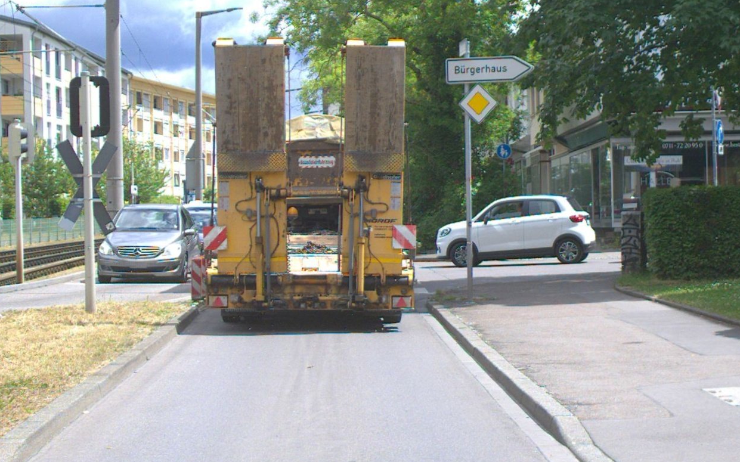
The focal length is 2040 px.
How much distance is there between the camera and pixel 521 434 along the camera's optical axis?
1353 cm

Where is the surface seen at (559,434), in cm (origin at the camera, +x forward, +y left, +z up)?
(1349, -125, -134)

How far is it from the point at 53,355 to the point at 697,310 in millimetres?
8956

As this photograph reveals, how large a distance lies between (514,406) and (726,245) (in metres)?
16.6

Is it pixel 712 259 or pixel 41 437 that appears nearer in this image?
pixel 41 437

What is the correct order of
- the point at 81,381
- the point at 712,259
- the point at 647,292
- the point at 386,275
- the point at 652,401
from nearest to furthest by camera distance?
the point at 652,401, the point at 81,381, the point at 386,275, the point at 647,292, the point at 712,259

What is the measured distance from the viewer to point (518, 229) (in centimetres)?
4607

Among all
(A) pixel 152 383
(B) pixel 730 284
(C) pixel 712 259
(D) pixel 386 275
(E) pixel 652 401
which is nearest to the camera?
(E) pixel 652 401

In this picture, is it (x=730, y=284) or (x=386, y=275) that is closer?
(x=386, y=275)

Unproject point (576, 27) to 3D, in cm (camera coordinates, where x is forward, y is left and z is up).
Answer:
(3386, -342, 334)

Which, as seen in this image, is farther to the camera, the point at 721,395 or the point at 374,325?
the point at 374,325

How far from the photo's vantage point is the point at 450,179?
58.9 m

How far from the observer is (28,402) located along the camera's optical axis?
15.0 metres

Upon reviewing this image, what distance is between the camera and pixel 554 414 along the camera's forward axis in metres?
14.5

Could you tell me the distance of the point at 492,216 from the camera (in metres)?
46.3

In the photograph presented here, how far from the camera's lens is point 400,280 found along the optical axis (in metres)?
24.3

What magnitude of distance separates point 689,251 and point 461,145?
2769 centimetres

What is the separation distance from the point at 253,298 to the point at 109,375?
7442mm

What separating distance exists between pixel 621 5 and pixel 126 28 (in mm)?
27324

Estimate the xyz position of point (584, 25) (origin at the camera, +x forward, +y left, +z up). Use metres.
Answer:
(31.22, -3.27, 3.11)

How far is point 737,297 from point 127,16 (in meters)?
33.8

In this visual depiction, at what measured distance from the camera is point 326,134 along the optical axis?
116 feet

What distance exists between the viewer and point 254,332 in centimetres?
2458
